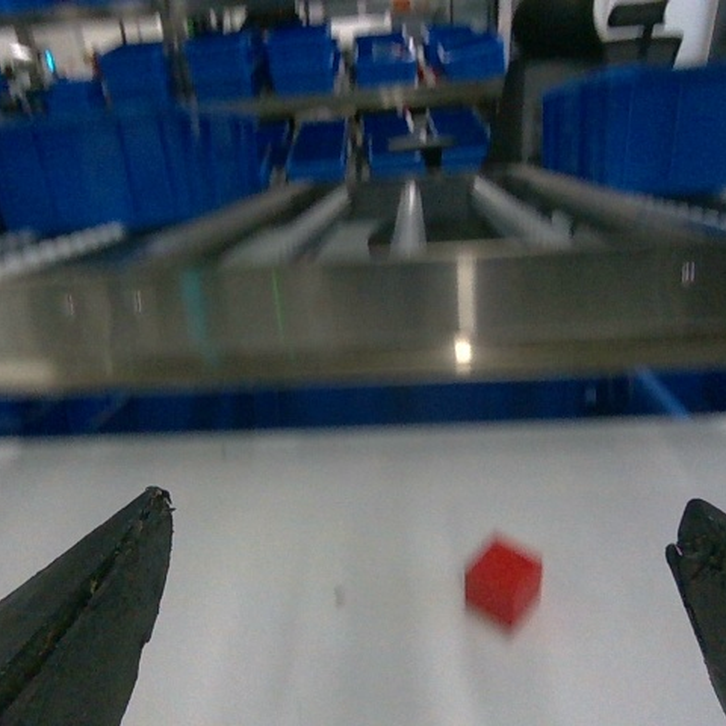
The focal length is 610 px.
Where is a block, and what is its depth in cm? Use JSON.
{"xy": [504, 581], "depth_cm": 35.2}
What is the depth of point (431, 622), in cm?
36.8
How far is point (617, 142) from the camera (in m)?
0.857
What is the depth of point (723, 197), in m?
0.824
